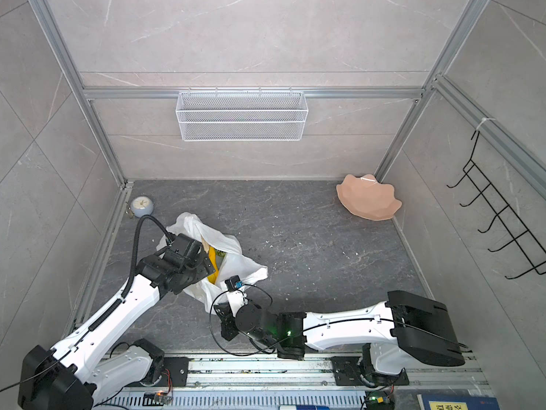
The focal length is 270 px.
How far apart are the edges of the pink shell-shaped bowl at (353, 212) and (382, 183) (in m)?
0.201
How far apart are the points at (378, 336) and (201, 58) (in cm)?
86.7
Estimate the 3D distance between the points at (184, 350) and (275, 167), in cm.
80.2
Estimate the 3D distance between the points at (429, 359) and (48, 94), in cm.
113.1
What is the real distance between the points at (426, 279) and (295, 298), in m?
0.508
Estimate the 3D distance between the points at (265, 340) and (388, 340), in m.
0.250
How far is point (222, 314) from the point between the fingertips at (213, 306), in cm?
3.5
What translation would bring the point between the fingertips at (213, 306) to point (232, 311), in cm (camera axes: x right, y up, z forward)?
5.4, 1.8, -7.6
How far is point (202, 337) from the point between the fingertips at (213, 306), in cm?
14.3
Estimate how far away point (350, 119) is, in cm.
103.2
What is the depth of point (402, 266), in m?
0.963
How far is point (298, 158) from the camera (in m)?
1.176
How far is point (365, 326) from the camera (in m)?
0.474
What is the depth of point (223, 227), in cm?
107.0
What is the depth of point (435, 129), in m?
0.926
